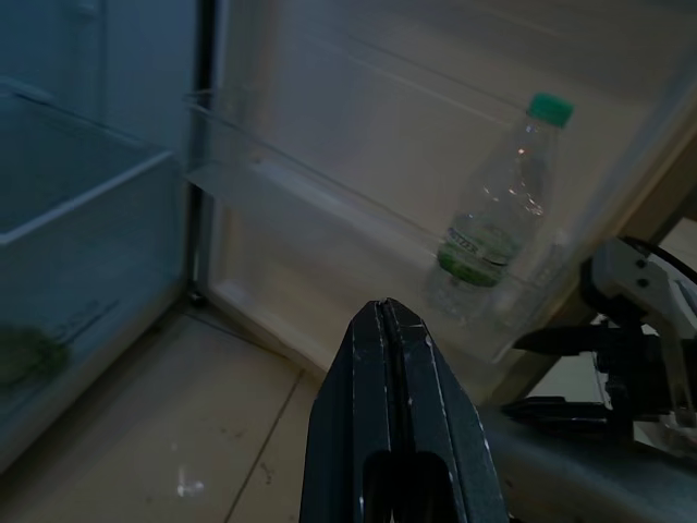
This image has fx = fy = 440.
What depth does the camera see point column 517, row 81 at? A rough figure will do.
38 cm
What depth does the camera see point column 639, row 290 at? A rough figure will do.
28 cm
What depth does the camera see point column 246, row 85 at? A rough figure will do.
51 cm
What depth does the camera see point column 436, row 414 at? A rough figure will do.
7 cm
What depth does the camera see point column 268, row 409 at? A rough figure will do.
70 cm
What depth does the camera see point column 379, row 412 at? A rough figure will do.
7 cm
